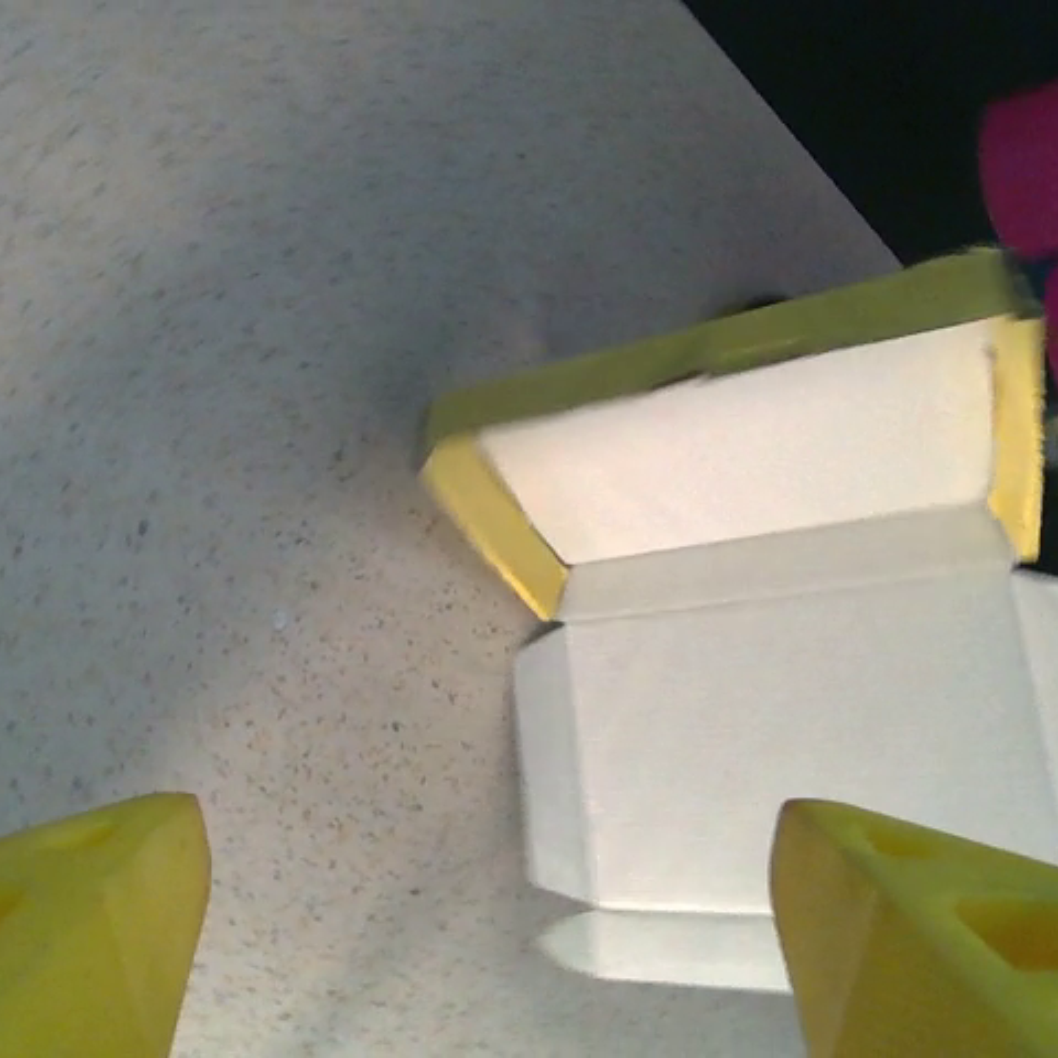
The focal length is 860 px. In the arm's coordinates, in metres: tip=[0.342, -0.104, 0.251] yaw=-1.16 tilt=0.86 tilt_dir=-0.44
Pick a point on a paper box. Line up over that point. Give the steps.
Paper box: pixel (768, 516)
Going straight down, the gripper lands at: (4, 660)
Error right in the picture ≈ 0.273 m
Error up in the picture ≈ 0.052 m
Picture right, in the arm's axes = (cos(yaw), sin(yaw)) = (cos(-1.16), sin(-1.16)) = (0.399, -0.917)
Picture up, in the arm's axes = (-sin(yaw), cos(yaw)) = (0.917, 0.399)
Move = error right × picture right + error up × picture up = 0.273 × (0.399, -0.917) + 0.052 × (0.917, 0.399) = (0.157, -0.230) m
New position = tip + move = (0.342, -0.104) + (0.157, -0.230) = (0.499, -0.334) m
Length of the move = √(0.157² + (-0.230)²) = 0.278 m
Already lined up (within 0.02 m)? 0.278 ≥ 0.02, so no
